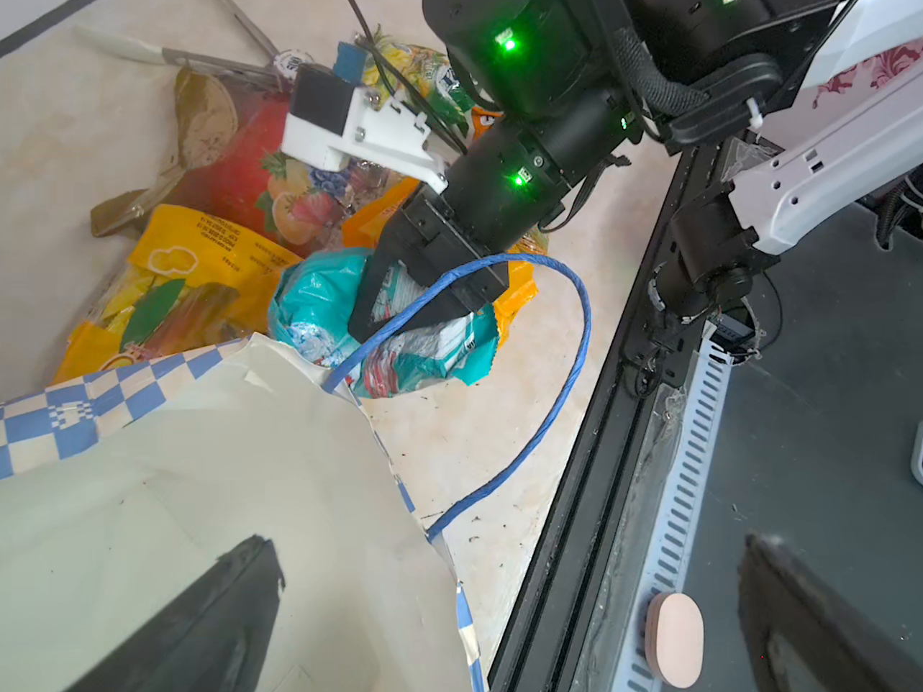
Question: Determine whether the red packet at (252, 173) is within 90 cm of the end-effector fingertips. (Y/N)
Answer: Y

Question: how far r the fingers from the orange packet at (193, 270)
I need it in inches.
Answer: The orange packet at (193, 270) is 15.0 in away.

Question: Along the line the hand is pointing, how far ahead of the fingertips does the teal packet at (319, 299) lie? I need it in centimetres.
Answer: 21.1 cm along the approach axis.

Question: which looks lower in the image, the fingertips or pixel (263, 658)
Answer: Pixel (263, 658) is lower in the image.

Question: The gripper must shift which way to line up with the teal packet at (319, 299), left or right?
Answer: Easy: left.

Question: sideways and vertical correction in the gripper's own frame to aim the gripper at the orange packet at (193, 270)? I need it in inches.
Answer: Move 9.4 in left and 2.7 in down.

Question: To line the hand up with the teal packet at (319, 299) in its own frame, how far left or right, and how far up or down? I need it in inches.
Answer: Go 4.4 in left and 2.1 in down.

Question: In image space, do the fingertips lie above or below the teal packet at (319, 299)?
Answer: In the photo, the fingertips are below the teal packet at (319, 299).

